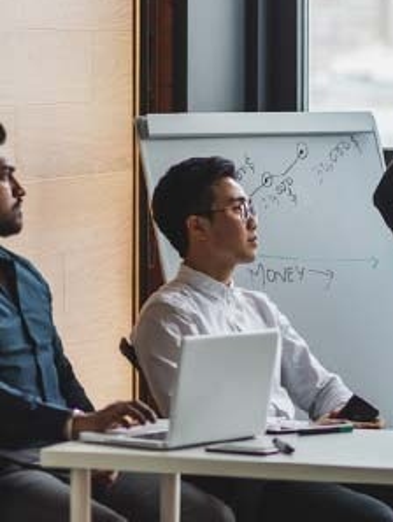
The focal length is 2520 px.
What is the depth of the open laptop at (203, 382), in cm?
464.0
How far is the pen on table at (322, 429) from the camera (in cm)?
501.0
